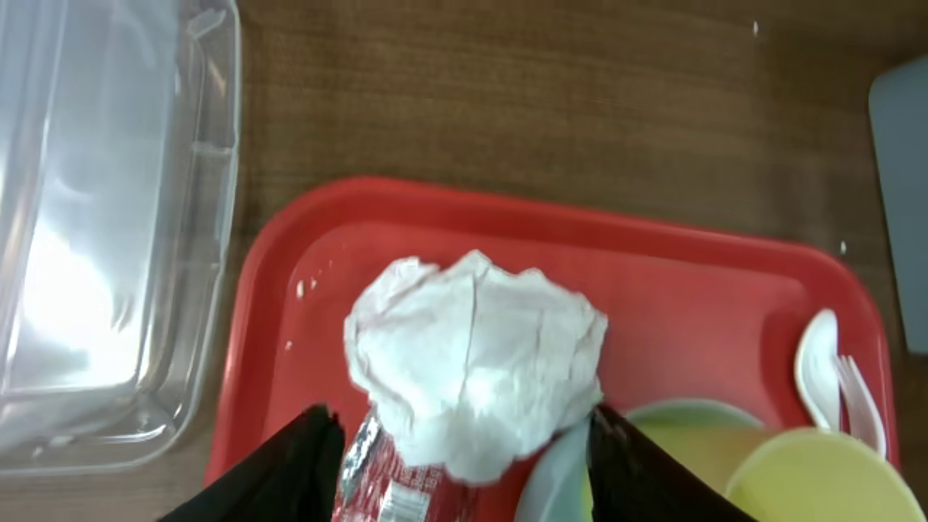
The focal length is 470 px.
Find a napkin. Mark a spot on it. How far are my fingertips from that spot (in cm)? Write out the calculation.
Where the fingertips would meet: pixel (461, 428), depth: about 9.5 cm
Napkin: pixel (471, 361), depth: about 16.3 cm
Forward = object depth - fingertip depth = 16.3 - 9.5 = 6.8 cm
Right of the fingertips: about 0.3 cm
Down from the fingertips: about 0.1 cm
Total distance = sqrt(forward^2 + right^2 + down^2) = sqrt(6.8^2 + 0.3^2 + 0.1^2) = 6.8 cm
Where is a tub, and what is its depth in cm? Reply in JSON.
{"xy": [87, 261], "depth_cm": 17.0}
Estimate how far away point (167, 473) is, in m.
0.169
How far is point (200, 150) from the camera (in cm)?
18.6
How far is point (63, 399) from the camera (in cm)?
16.1
